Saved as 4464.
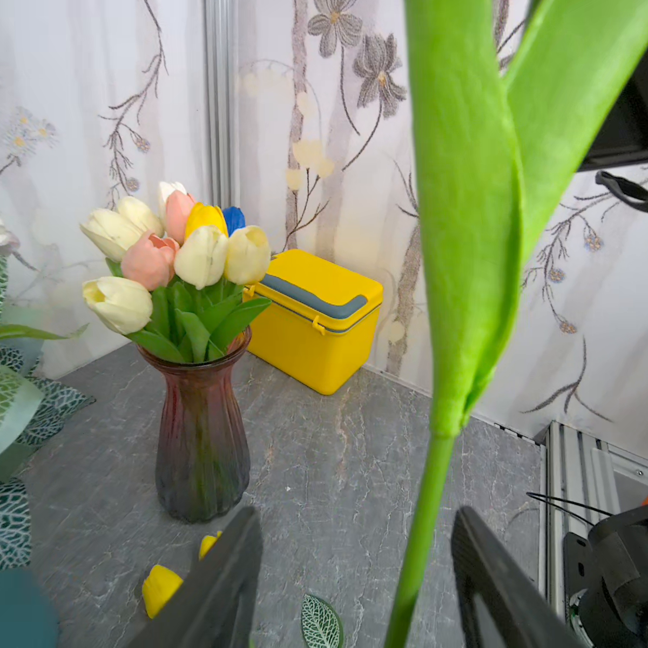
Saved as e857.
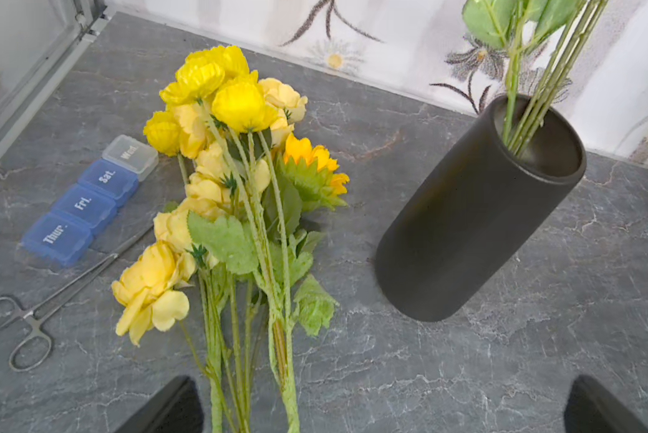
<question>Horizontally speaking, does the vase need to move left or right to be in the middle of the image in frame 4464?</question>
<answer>Right</answer>
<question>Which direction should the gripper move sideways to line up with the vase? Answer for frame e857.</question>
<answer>Right</answer>
